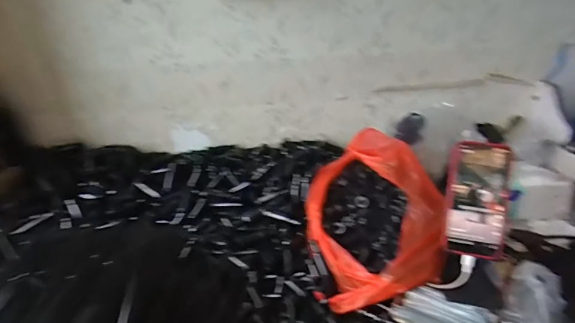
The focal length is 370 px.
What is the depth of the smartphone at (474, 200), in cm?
52.6
